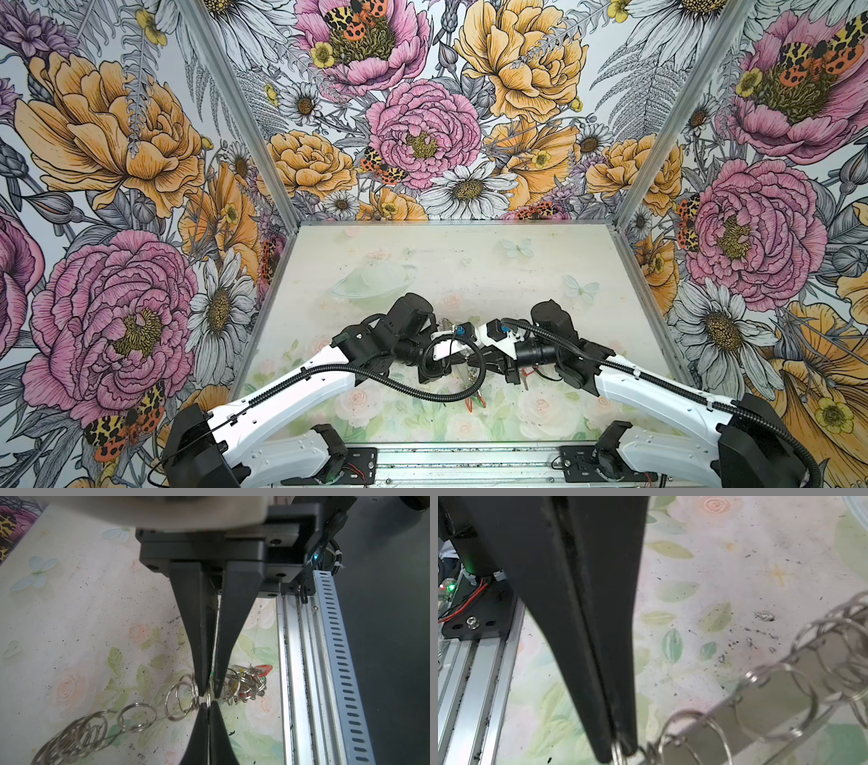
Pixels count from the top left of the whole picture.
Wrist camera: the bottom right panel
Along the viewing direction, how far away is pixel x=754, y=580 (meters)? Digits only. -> 0.388
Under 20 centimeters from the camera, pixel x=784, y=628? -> No.
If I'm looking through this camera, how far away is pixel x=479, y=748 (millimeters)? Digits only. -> 298
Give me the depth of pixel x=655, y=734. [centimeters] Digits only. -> 29.3
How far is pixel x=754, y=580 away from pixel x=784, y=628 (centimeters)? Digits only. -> 6.3
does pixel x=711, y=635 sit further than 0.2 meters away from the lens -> Yes.
